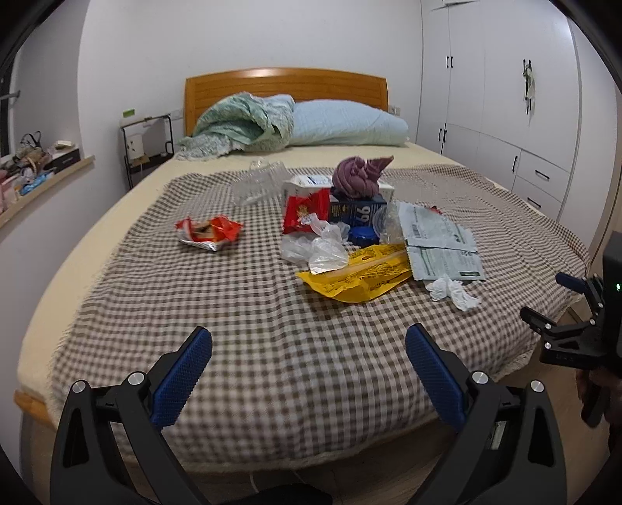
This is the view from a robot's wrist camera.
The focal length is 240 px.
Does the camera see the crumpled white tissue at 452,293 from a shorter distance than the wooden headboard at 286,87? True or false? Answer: true
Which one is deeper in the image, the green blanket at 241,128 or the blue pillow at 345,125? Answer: the blue pillow
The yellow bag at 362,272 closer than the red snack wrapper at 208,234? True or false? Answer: true
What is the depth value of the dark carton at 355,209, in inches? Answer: about 14 inches
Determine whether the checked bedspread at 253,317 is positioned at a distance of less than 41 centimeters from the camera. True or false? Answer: true
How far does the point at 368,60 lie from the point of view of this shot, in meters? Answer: about 1.55 meters
